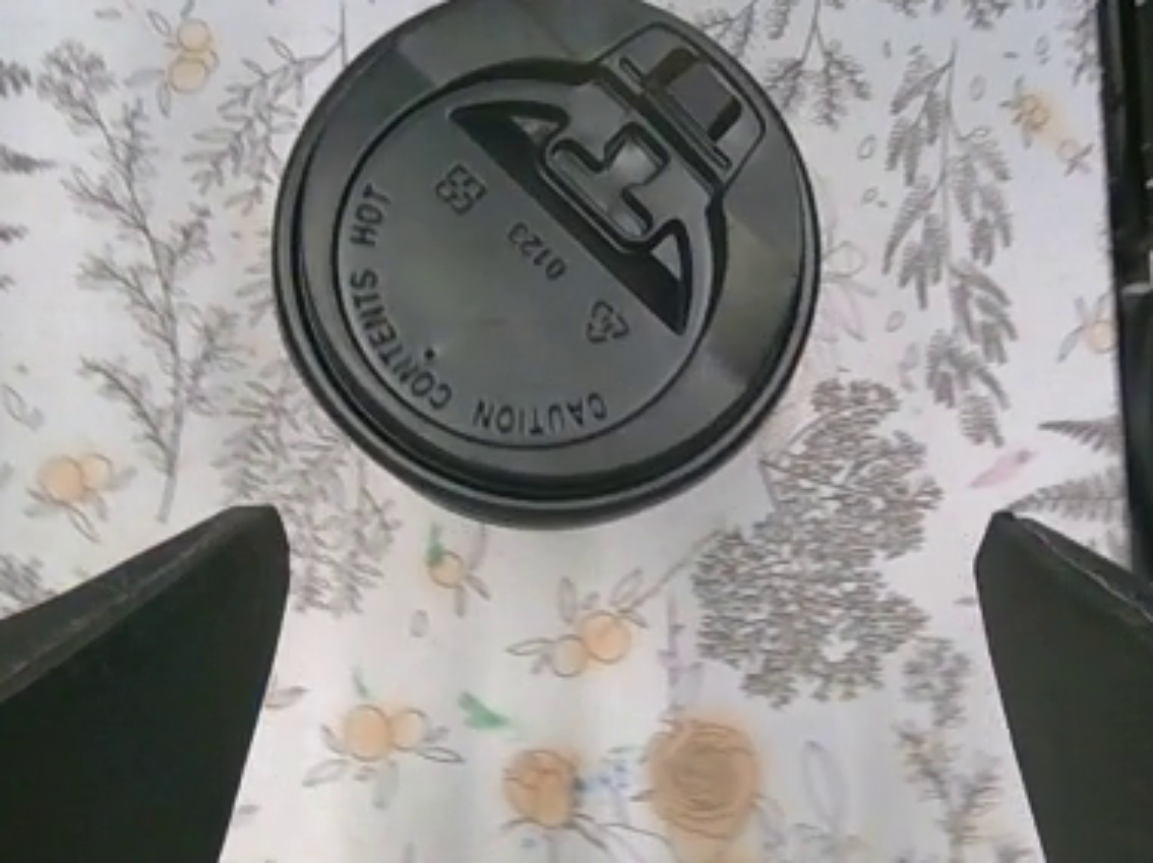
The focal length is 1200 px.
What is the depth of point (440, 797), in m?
0.286
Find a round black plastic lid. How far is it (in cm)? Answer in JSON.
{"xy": [547, 297], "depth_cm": 18.4}
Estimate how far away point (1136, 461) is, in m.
0.323
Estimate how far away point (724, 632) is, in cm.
30.0
